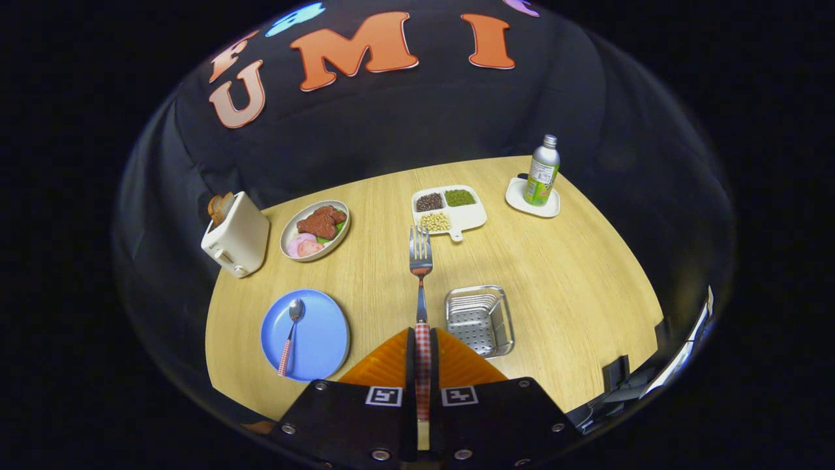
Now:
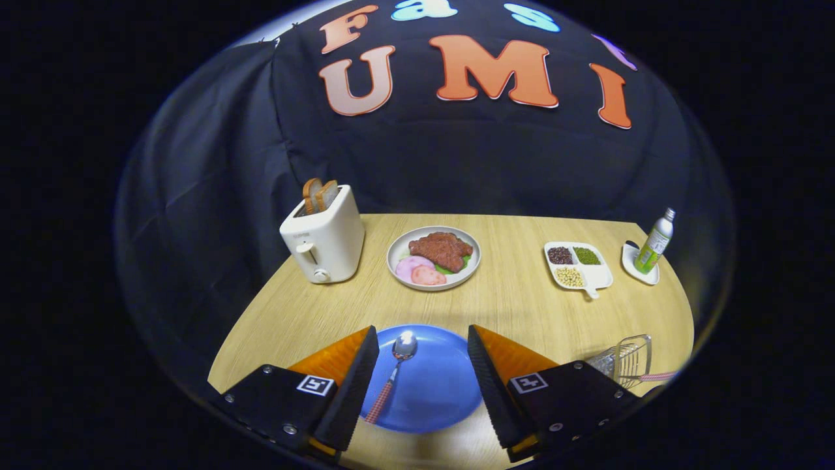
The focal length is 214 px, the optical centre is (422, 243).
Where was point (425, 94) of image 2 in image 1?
[294, 91]
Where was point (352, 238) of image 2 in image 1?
[254, 234]
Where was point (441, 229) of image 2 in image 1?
[323, 204]
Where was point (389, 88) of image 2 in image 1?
[262, 95]
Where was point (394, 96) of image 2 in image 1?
[269, 101]
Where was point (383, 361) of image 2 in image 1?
[283, 325]
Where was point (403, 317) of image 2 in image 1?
[296, 286]
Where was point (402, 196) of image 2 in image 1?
[299, 181]
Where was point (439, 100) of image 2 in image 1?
[304, 93]
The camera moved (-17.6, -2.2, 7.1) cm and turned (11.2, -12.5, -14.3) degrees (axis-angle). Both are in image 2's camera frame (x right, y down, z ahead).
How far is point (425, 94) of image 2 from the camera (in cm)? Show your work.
Match in image 1: (294, 91)
Lens distortion: too large to triangulate
Estimated depth ≈ 48.3 cm
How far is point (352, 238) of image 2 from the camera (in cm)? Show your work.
Match in image 1: (254, 234)
Lens distortion: too large to triangulate
Estimated depth ≈ 45.6 cm
